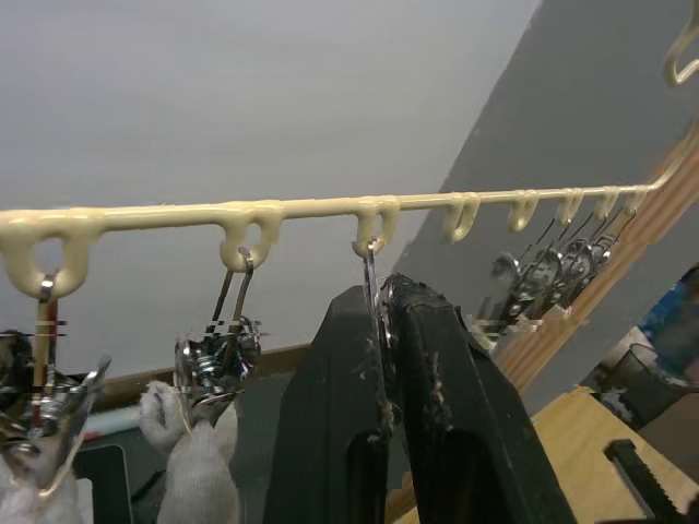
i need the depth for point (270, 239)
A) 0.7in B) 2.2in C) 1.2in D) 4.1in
D)
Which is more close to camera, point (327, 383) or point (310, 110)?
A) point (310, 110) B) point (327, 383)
B)
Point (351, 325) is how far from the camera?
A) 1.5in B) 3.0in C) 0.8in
B)
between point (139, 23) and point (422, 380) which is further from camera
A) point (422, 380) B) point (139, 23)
B)
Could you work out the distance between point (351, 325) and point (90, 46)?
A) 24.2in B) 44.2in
A)
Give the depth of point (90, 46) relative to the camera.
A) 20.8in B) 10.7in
A)
